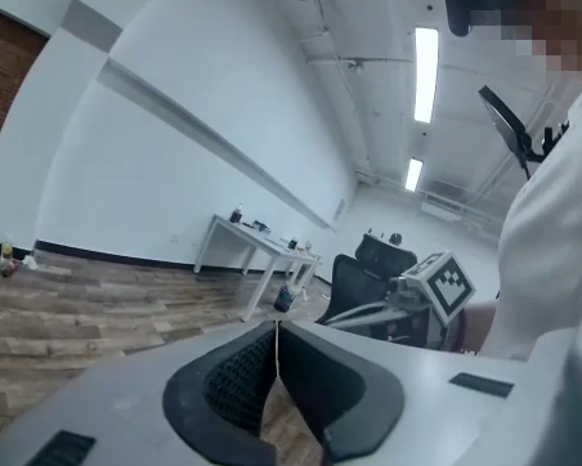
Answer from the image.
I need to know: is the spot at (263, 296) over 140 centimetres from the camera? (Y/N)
Y
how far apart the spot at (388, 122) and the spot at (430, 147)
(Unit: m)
0.902 metres
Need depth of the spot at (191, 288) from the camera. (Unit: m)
1.736 metres
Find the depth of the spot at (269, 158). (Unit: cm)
227.0 centimetres
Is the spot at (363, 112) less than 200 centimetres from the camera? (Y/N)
N
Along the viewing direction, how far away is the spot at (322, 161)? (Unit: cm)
329.4 centimetres
